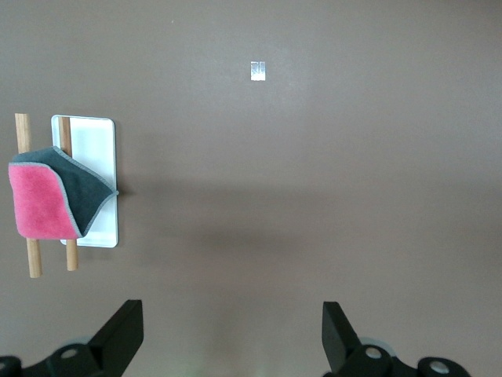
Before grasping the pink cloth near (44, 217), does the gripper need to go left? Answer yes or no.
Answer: Yes
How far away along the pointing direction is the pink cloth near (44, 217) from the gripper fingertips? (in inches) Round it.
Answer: 11
